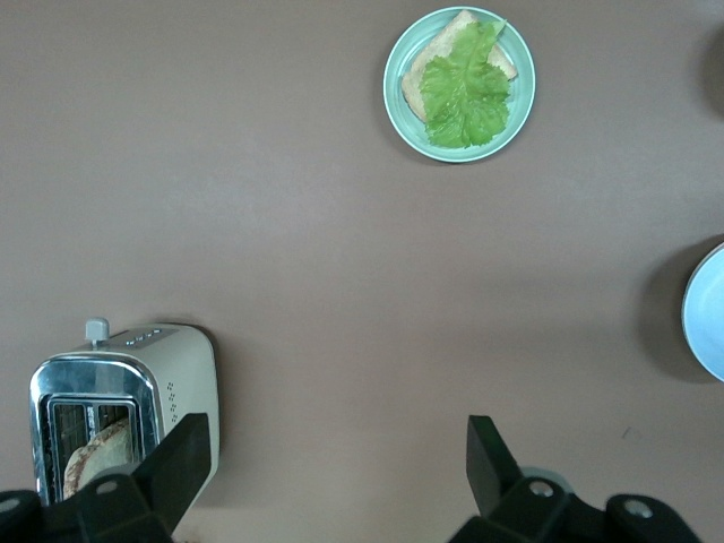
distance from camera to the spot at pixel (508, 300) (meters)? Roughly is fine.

About 0.62 meters from the camera.

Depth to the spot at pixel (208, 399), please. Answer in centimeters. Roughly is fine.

62 centimeters or so.

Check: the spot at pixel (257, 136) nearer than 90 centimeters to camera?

yep

